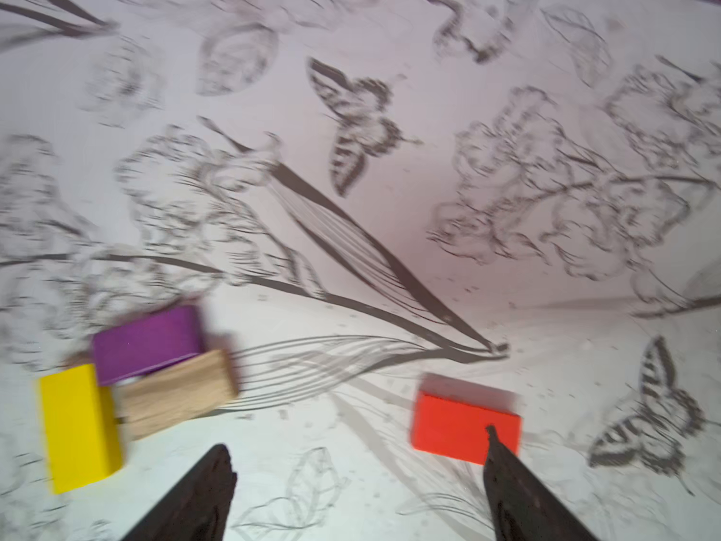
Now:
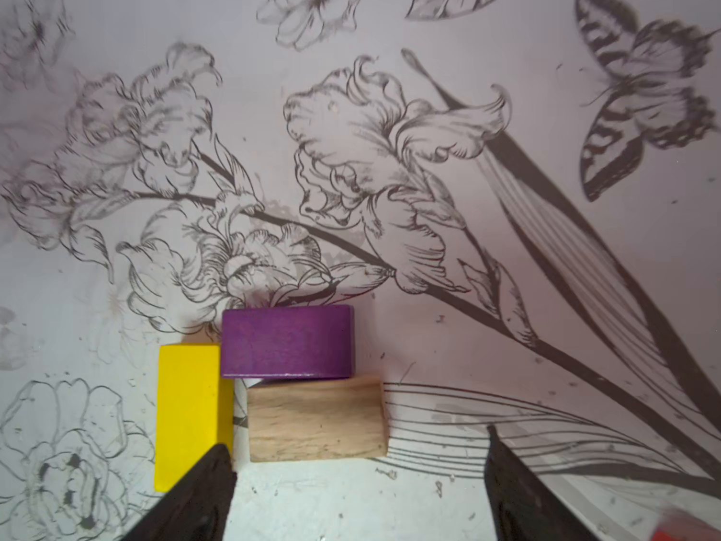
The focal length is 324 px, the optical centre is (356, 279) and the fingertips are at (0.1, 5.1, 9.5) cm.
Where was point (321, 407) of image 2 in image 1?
[179, 382]
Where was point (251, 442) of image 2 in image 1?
[131, 427]
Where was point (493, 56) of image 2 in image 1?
[265, 114]
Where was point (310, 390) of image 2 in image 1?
[169, 373]
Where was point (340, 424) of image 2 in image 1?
[195, 390]
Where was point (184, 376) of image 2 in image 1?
[64, 396]
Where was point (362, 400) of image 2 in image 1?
[208, 368]
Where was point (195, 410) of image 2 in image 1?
[78, 421]
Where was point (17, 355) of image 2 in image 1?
out of view
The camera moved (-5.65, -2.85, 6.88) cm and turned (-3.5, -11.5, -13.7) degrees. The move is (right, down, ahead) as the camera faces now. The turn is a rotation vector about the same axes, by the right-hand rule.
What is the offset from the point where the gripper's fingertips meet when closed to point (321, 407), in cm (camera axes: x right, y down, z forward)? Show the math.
Match in image 1: (179, 382)
Lens distortion: small
With the camera's turn undone = (179, 382) rotated by (3.5, 11.5, 13.7) degrees = (243, 320)
Parallax in y = 320 - 407 = -87 px
Pixels from centre = 320 - 279 = 41 px
Depth = (focal length * move down - pixels from centre * move ahead) / parallax = (324 * (-2.85) - 41 * 6.88) / (-87) = (-923.4 - 282.08) / (-87) = -1205.48 / (-87) = 13.9 cm
Right of the camera ≈ -1.5 cm
Down from the camera ≈ 5.1 cm
Offset = (right, down, depth) - fingertips = (-1.5, 5.1, 13.9) - (0.1, 5.1, 9.5) = (-1.6, 0.0, 4.4) cm
Is that point where the fingertips would close? no
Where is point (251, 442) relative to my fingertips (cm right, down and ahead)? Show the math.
Match in image 1: (131, 427)
Lens distortion: small
With the camera's turn undone = (131, 427) rotated by (3.5, 11.5, 13.7) degrees = (198, 346)
Parallax in y = 346 - 442 = -96 px
Pixels from centre = 346 - 279 = 67 px
Depth = (focal length * move down - pixels from centre * move ahead) / parallax = (324 * (-2.85) - 67 * 6.88) / (-96) = (-923.4 - 460.96) / (-96) = -1384.36 / (-96) = 14.4 cm
Right of the camera ≈ -4.7 cm
Down from the camera ≈ 6.8 cm
Offset = (right, down, depth) - fingertips = (-4.7, 6.8, 14.4) - (0.1, 5.1, 9.5) = (-4.8, 1.7, 4.9) cm
Is that point where the fingertips would close? no
